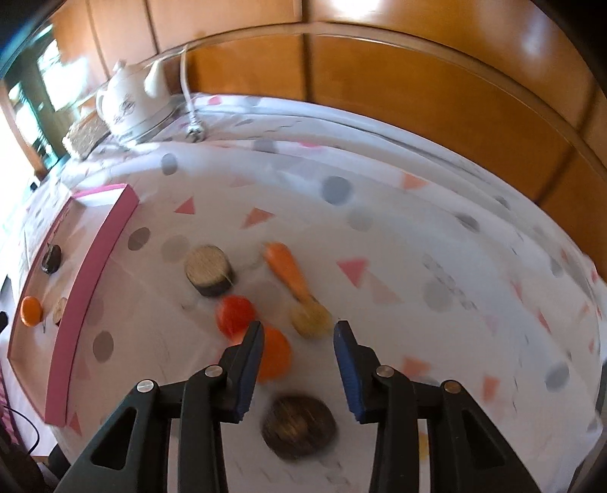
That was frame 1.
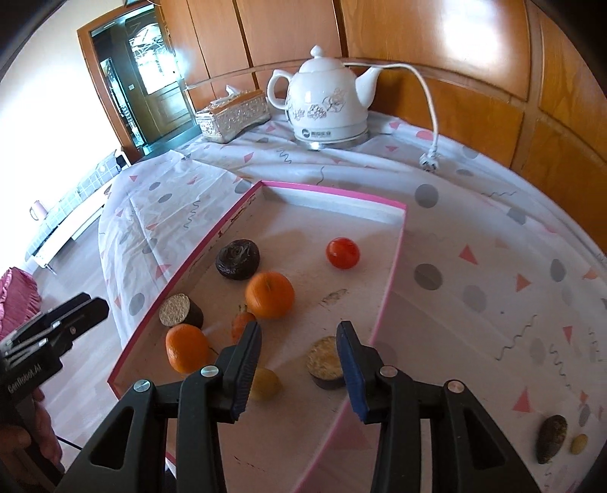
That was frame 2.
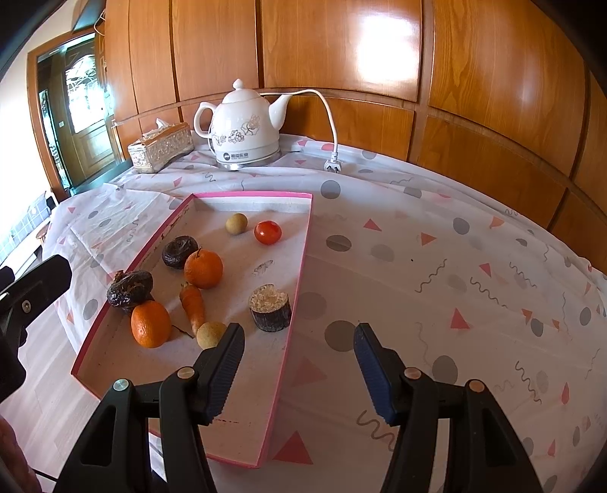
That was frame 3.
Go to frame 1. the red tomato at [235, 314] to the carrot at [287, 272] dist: 2.0 inches
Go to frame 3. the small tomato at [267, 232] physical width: 1.3 inches
